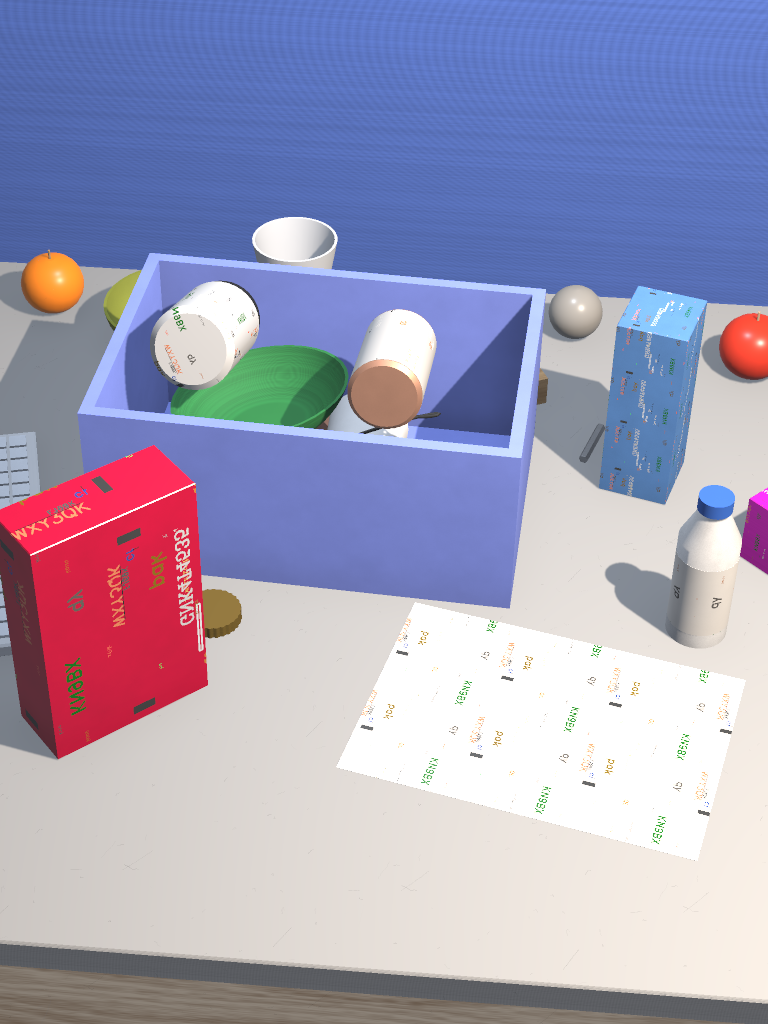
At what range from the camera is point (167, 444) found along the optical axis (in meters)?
1.639

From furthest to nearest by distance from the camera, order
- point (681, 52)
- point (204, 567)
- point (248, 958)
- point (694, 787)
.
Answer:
point (681, 52) > point (204, 567) > point (694, 787) > point (248, 958)

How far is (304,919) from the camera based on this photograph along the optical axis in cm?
143.3

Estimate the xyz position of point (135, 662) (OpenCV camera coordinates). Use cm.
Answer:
(-20.1, 12.2, 154.8)

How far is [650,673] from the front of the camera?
1641 mm

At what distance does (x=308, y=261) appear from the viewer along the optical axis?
6.550ft

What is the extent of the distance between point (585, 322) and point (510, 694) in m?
0.524

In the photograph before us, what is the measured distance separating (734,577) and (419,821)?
35.1cm

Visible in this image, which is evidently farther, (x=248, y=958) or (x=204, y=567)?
(x=204, y=567)

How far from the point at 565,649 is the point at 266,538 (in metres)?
0.280

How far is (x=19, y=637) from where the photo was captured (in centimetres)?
151.1

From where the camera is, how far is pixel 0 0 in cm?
222.7

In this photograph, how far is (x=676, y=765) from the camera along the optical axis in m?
1.559

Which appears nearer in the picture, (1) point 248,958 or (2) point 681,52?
(1) point 248,958

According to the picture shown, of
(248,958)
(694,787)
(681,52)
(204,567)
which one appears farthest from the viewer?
(681,52)

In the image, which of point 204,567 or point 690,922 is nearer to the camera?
point 690,922

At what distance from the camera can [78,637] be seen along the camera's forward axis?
1491 millimetres

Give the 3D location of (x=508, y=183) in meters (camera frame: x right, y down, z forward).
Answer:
(0.151, -0.399, 2.325)

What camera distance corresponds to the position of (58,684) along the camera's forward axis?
1506mm

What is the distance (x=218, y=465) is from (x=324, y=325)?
0.254 metres

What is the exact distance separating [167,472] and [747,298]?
113.0cm

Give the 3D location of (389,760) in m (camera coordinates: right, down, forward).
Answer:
(0.004, 0.203, 1.558)

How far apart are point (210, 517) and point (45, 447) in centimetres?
26.7
